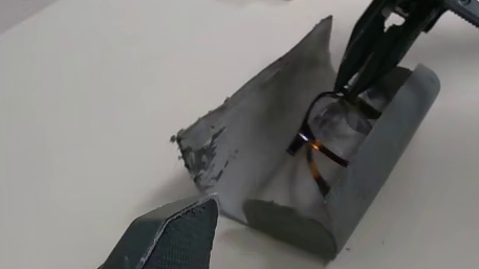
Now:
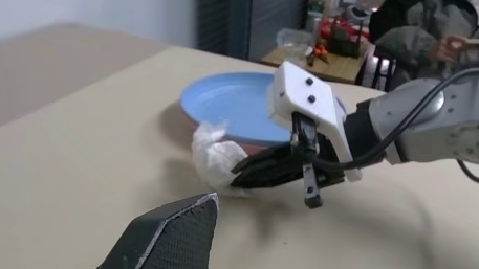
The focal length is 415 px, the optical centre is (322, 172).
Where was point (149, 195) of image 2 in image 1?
[221, 1]
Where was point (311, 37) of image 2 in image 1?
out of view
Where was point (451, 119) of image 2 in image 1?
out of view
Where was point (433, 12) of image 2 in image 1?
out of view
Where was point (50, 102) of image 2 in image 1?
out of view
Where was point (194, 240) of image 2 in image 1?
on the gripper
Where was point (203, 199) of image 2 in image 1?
on the gripper
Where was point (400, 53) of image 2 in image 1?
out of view
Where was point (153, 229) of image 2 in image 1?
on the gripper
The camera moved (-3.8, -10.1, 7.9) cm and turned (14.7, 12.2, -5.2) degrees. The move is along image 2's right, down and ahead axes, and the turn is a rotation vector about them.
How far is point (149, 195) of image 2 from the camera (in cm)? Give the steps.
Match in image 1: (221, 1)
Lens distortion: small
Corrected for the turn = (221, 1) rotated by (-14.7, -12.2, 5.2) degrees = (144, 96)
Disparity in y = 96 - 195 = -99 px
Pixels from centre = 96 - 172 = -76 px
Depth = (focal length * move down - pixels from centre * move ahead) / disparity = (415 * (-10.1) - (-76) * 7.9) / (-99) = (-4191.5 - (-600.4)) / (-99) = -3591.1 / (-99) = 36.3 cm
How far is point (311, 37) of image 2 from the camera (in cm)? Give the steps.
Match in image 1: out of view, so can't triangulate
Depth by eye: about 146.3 cm
